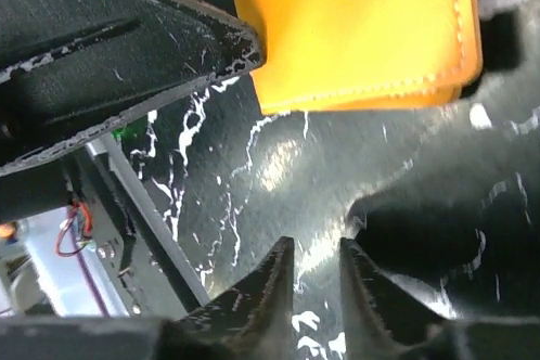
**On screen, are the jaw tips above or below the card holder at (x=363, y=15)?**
below

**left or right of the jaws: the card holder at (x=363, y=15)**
right

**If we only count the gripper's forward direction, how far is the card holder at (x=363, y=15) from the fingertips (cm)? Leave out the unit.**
1.6

